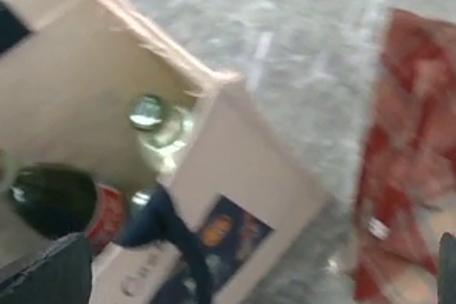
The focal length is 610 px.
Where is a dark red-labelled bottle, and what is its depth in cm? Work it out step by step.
Pixel: (57, 198)
Edge pixels: (27, 223), (48, 163)
Span in pixels = sqrt((48 - 27)^2 + (223 - 163)^2) = 64 px
Actual span ≈ 4.1 cm
Depth = focal length * actual span / span in pixels = 610 * 4.1 / 64 = 39.1 cm
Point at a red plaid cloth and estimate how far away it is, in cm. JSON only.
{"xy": [439, 65], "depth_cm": 51.9}
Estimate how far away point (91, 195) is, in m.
0.422
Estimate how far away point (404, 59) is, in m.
0.549
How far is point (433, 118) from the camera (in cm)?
51.3
